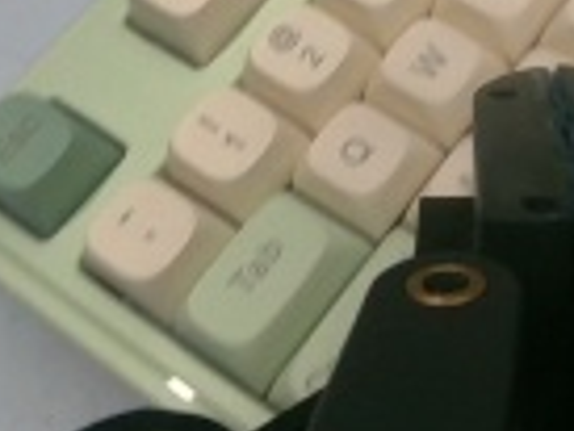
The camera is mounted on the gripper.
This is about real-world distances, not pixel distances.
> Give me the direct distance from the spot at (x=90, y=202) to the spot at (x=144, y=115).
I'd say 17 mm.
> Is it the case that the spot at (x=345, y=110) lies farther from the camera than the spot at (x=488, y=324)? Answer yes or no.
yes
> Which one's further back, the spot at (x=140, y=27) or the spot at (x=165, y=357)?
Looks like the spot at (x=140, y=27).
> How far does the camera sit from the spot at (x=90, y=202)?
158 mm, roughly.
